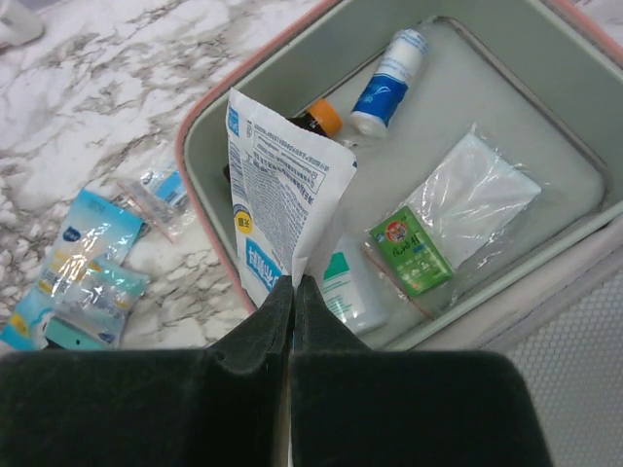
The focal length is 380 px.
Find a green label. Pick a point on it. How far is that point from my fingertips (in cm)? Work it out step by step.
Where the fingertips would meet: at (298, 286), depth ≈ 14.9 cm
Green label: at (407, 248), depth ≈ 26.5 cm
Forward = object depth − fingertip depth = 26.5 − 14.9 = 11.6 cm
Right of the fingertips ≈ 7.1 cm
Down from the fingertips ≈ -1.1 cm
Straight-line distance = √(forward² + right² + down²) = √(11.6² + 7.1² + (-1.1)²) = 13.6 cm
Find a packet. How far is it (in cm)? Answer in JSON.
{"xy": [95, 228], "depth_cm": 38.6}
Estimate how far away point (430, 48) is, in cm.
31.8
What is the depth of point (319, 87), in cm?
32.4
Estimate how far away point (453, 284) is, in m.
0.276
